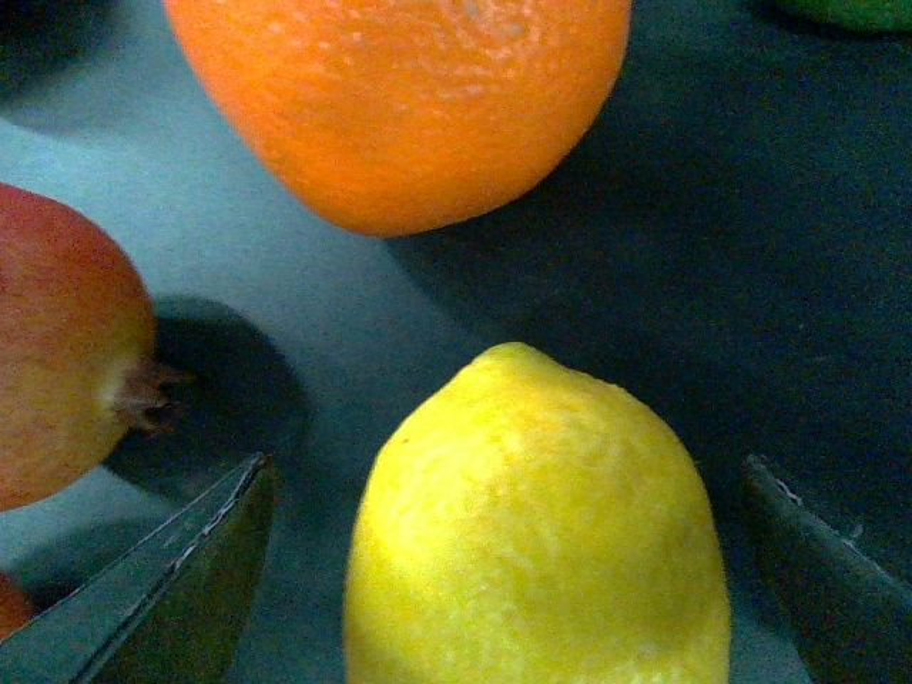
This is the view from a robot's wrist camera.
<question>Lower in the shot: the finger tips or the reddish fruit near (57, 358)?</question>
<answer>The finger tips</answer>
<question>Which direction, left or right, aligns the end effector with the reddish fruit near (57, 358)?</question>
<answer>Left</answer>
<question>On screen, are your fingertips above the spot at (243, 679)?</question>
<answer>Yes</answer>
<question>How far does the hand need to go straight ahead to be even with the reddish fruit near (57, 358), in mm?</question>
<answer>11 millimeters</answer>
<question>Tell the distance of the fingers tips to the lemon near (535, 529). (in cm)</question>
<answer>3.1 centimeters</answer>
